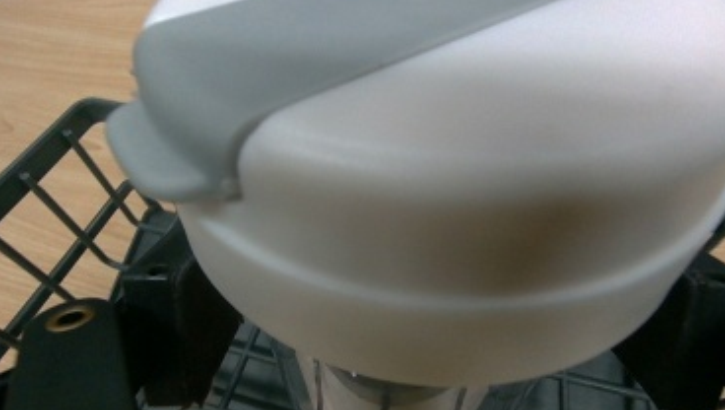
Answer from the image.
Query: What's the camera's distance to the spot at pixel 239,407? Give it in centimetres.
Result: Roughly 17.3 cm
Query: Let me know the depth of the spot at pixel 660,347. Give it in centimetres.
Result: Roughly 7.2 cm
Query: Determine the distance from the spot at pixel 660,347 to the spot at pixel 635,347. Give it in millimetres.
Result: Roughly 7 mm
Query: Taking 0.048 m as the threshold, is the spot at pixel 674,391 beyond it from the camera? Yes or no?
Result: Yes
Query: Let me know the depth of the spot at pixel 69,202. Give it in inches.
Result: Roughly 10.1 in
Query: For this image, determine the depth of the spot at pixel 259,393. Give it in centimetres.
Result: Roughly 17.6 cm
